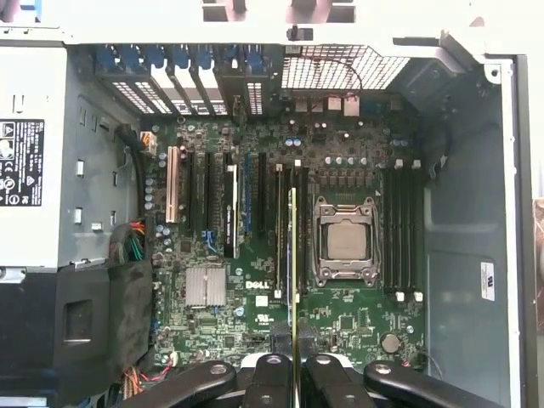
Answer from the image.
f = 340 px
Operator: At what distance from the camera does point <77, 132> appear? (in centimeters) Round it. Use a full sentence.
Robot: The z-distance from the camera to point <77, 132> is 26 centimeters.
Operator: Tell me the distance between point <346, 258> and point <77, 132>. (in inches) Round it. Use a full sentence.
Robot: The 3D distance between point <346, 258> and point <77, 132> comes to 11 inches.
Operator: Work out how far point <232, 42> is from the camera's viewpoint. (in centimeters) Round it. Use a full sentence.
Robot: The estimated depth of point <232, 42> from the camera is 24 centimeters.
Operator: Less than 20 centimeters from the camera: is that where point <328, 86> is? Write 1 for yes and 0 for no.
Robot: 0
